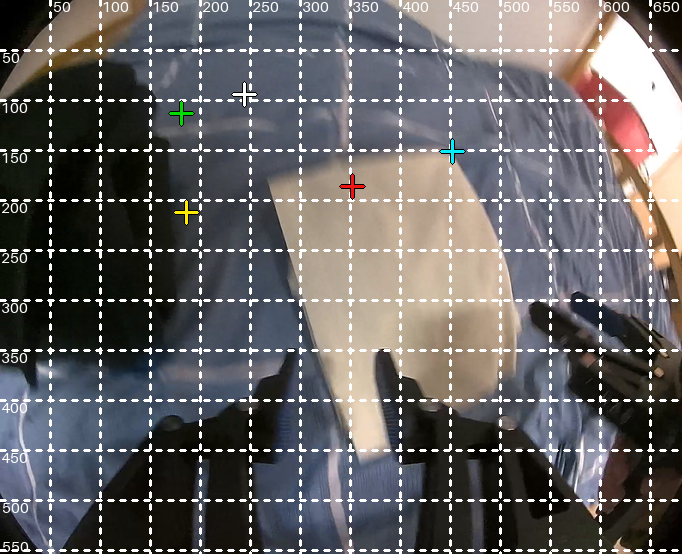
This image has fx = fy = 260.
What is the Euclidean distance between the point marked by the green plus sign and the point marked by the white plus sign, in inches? About 3.6 inches
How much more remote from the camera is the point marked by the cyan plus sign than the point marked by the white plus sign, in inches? About 1.6 inches
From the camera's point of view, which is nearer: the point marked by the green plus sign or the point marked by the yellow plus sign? The point marked by the yellow plus sign
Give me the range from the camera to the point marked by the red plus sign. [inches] About 8.2 inches
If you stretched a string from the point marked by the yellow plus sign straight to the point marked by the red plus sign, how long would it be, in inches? About 6.1 inches
